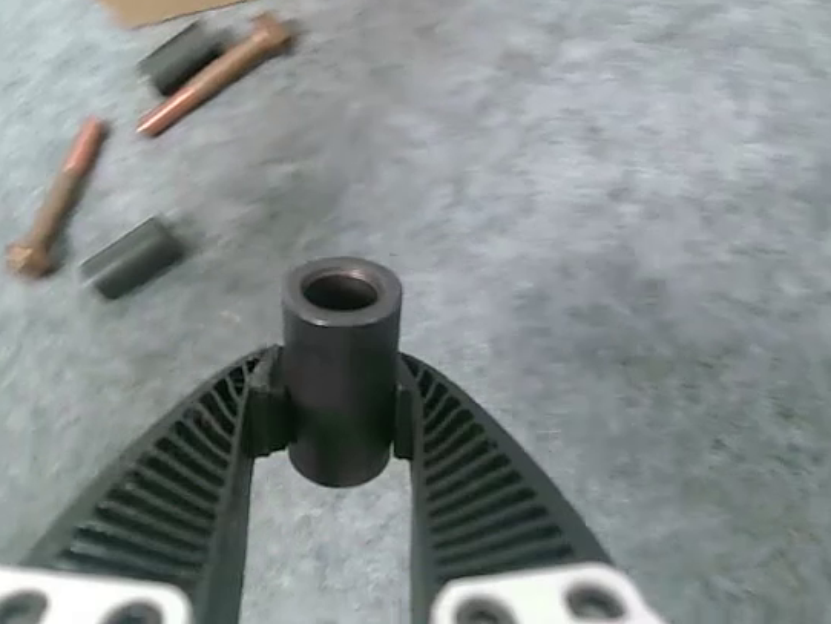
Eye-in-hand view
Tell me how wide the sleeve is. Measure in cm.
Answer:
1.9 cm
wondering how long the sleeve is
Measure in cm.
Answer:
4.0 cm
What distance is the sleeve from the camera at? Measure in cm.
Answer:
10.8 cm
